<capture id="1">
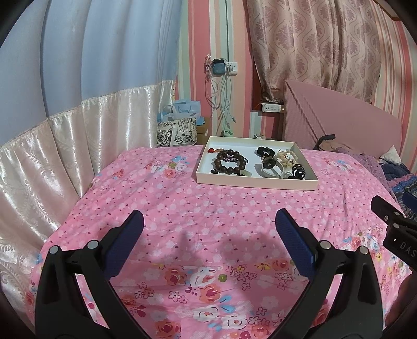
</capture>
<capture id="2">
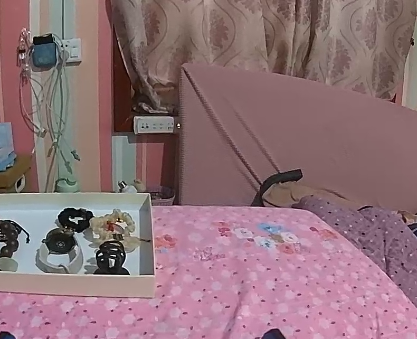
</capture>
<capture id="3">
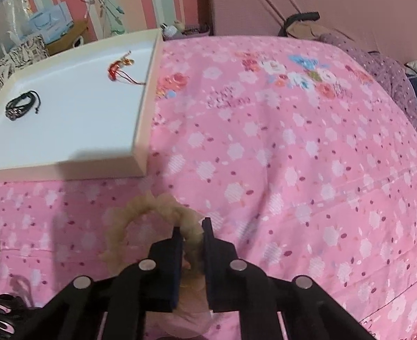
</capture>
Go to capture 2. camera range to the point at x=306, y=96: 125.6 centimeters
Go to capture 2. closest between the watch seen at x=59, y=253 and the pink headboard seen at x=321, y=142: the watch
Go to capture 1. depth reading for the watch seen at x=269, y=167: 45.0 centimeters
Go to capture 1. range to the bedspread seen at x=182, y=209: 33.8 centimeters
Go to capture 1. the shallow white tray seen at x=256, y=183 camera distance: 38.5 centimeters
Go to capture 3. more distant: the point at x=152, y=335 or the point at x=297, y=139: the point at x=297, y=139
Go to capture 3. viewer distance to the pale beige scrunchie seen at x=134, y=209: 12.6 centimeters
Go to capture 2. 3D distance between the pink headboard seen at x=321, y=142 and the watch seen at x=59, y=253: 113.1 centimeters
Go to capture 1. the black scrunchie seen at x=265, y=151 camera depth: 53.7 centimeters
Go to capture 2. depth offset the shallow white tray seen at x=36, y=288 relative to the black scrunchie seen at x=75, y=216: -18.9 centimeters
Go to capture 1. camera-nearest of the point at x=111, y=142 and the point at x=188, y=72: the point at x=111, y=142
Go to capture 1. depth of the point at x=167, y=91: 106.5 centimeters
